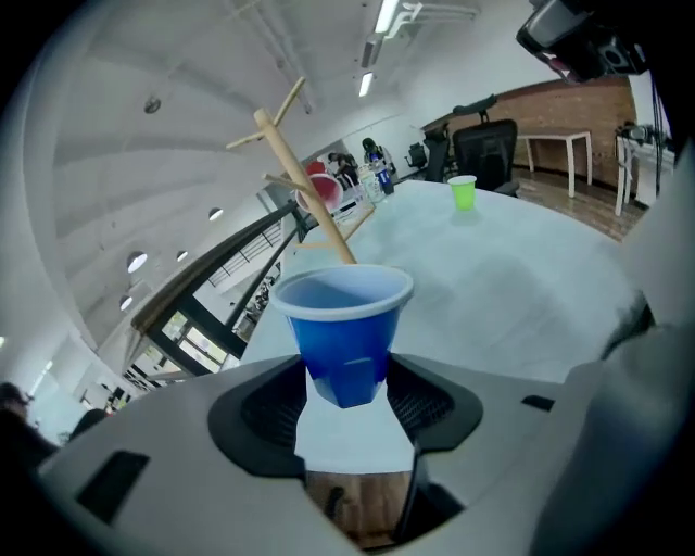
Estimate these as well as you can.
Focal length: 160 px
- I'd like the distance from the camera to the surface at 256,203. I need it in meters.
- About 5.179 meters
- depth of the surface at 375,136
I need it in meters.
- About 4.289 meters
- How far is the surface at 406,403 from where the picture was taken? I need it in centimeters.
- About 8.3 centimeters
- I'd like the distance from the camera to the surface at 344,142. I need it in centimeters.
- About 438.2 centimeters
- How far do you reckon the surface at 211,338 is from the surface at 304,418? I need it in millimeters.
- About 494 millimeters
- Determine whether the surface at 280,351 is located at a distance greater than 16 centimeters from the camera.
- Yes
